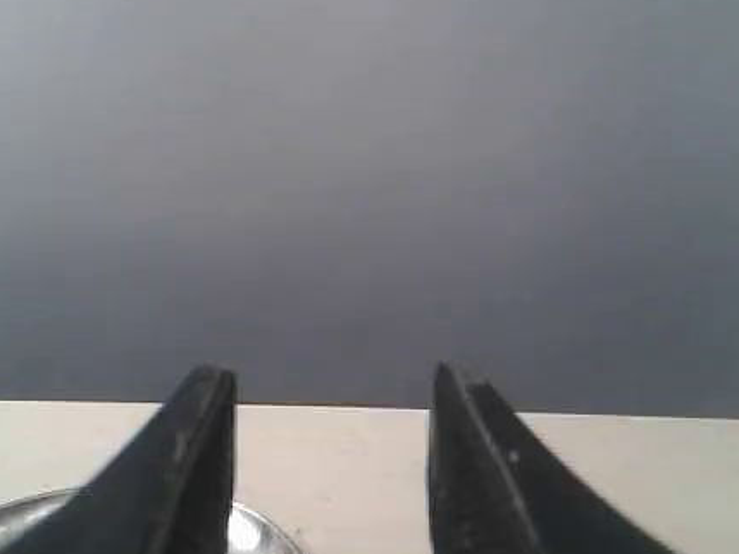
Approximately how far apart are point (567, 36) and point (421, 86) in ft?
0.483

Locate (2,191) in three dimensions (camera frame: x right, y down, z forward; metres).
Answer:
(-0.384, -0.089, 0.877)

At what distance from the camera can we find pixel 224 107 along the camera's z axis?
2.768 feet

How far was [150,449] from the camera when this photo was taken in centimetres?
9.2

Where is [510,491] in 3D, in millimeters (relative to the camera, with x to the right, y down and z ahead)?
(14, 21, 87)

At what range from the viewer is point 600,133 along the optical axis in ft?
2.747

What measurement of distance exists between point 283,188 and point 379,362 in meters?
0.214

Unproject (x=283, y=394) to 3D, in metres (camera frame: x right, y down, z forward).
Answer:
(-0.094, 0.128, 0.937)

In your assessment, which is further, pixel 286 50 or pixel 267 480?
pixel 286 50

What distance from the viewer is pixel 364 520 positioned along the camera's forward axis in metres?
0.566

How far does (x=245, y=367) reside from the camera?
928mm

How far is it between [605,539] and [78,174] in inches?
33.99

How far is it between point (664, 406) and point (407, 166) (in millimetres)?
370

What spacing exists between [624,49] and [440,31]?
177 millimetres

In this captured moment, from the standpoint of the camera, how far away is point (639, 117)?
83.1 centimetres

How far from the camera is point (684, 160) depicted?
84.2 centimetres

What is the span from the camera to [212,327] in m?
0.915

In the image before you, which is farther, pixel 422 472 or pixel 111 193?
pixel 111 193

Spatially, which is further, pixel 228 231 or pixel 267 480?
pixel 228 231

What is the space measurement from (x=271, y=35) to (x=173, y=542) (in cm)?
78.9

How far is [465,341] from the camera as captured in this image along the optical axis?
90.9 centimetres
